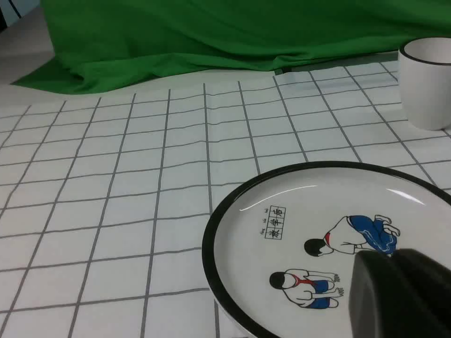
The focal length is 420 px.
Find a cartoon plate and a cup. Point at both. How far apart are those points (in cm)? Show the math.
Cartoon plate: pixel (317, 211), depth ~ 33.6 cm
Cup: pixel (436, 94), depth ~ 39.8 cm
Difference in the image plane ~ 16.3 cm
Depth difference = 39.8 - 33.6 = 6.2 cm
Distance = sqrt(difference in the image plane**2 + depth difference**2) = sqrt(16.3**2 + 6.2**2) = 17.4 cm
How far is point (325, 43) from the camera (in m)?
0.614
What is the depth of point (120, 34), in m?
0.617
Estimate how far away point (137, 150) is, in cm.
45.8
